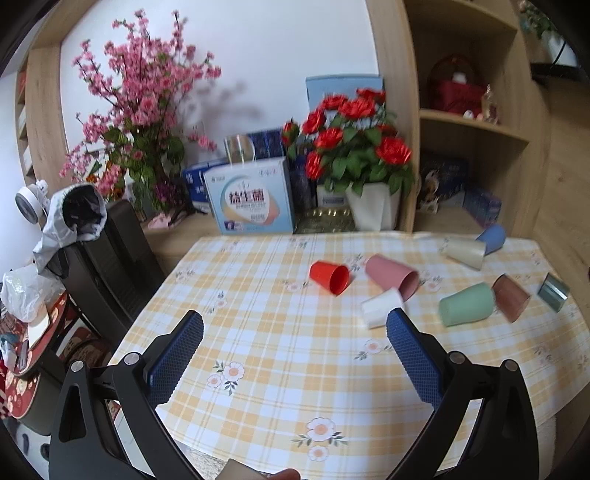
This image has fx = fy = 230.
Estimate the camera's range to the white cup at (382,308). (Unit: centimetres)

Depth: 35.1 cm.

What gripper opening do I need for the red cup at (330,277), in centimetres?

The red cup at (330,277): about 5.6 cm.

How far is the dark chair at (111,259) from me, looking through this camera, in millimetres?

Looks like 561 mm.

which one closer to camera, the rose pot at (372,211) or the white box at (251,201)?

It looks like the rose pot is nearer.

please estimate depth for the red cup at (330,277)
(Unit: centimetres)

42.2 cm from the camera.

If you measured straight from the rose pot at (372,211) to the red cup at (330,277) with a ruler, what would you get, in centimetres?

Straight line: 25.9 cm.

